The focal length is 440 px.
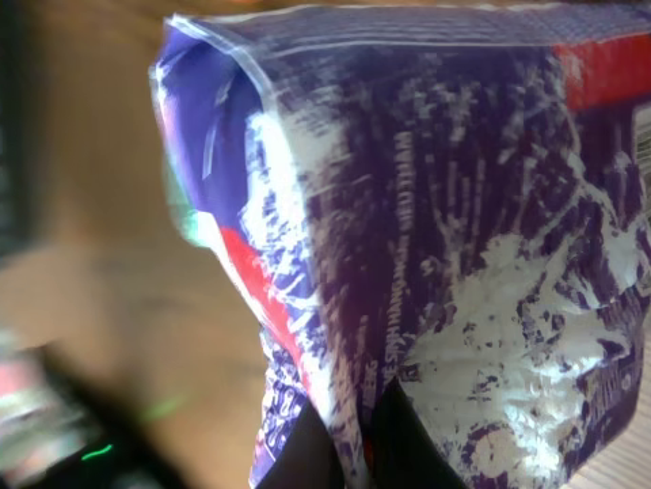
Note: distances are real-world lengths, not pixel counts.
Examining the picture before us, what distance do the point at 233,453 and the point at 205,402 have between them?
0.152 feet

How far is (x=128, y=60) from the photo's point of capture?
304mm

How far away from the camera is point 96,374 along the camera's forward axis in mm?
468

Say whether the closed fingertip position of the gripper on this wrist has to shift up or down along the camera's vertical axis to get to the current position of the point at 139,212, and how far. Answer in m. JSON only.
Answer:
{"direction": "up", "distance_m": 0.059}

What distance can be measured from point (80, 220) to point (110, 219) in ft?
0.162

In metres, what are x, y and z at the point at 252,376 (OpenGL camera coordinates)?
(-0.051, -0.094, -0.317)

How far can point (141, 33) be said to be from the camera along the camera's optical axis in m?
0.289

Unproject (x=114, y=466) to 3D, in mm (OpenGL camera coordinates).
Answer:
(-209, -220, -444)

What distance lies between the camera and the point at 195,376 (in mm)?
359

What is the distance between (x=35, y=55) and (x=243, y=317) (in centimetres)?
28.4

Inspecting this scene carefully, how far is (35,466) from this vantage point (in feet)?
1.472

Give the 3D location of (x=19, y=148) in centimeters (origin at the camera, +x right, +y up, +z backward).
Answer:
(-29.3, 9.2, -43.3)

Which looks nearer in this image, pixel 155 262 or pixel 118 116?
pixel 118 116

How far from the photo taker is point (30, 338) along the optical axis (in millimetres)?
551

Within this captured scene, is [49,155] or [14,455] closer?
[49,155]

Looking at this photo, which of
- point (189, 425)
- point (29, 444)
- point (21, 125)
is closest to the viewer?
point (189, 425)

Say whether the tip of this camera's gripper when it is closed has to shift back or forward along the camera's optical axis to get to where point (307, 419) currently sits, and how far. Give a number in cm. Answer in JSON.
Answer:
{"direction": "back", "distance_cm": 2.4}

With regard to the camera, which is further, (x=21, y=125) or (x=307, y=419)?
(x=21, y=125)

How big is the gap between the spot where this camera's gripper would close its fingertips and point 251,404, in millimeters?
253

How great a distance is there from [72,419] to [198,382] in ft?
0.775

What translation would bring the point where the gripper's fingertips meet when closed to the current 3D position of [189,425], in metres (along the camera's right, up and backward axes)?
(-0.122, -0.123, -0.292)

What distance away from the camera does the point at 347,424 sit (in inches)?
2.81

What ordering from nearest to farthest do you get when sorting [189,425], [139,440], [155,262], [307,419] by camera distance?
1. [307,419]
2. [155,262]
3. [189,425]
4. [139,440]

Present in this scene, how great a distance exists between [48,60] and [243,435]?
0.338m

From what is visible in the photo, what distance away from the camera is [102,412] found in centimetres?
48.5

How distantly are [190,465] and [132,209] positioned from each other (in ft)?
0.774

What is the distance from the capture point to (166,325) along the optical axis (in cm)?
36.4
